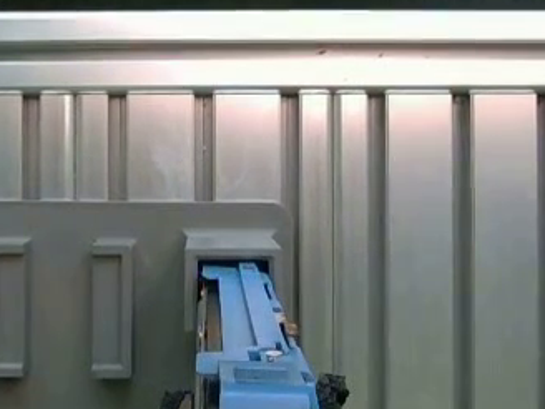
Let me know whether the surface at (397, 293) is farther from the camera than 60 cm. Yes or no? -> no
Where along the depth axis is the surface at (338, 150), counting from the camera in centimeters? Number only. -> 30.8
Are the camera and the surface at (412, 341) less than 13 cm apart? Yes or no? -> no
Please give distance of the surface at (338, 150) from the surface at (112, 190). Measure in centimeters. Number only. -> 10.6
What's the camera depth reading for the surface at (158, 170) in centimeters? Number only. -> 29.8
At what distance from the camera does the surface at (479, 321) appear in centimeters? Number only. -> 32.0
Give the depth of the surface at (472, 162) relative to the camera. Measure in centimeters. Number only. -> 31.4
Estimate the distance between the camera and the surface at (112, 190). Measure in centimeters. Number only. -> 29.8
